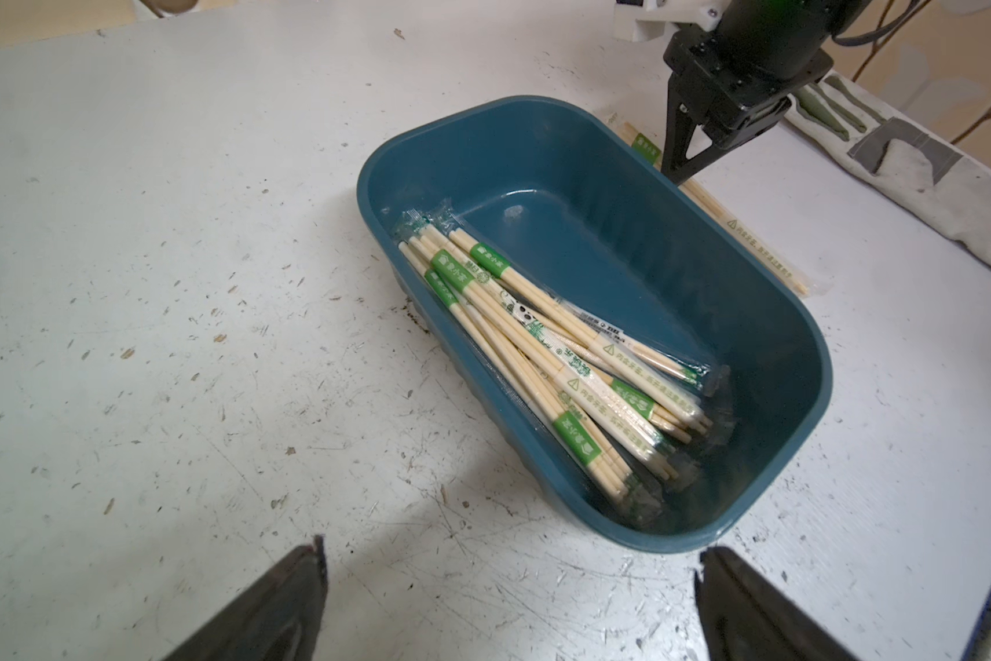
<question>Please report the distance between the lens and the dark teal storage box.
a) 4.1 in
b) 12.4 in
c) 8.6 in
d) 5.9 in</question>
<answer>b)</answer>
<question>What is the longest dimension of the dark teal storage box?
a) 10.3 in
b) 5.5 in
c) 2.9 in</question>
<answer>a)</answer>
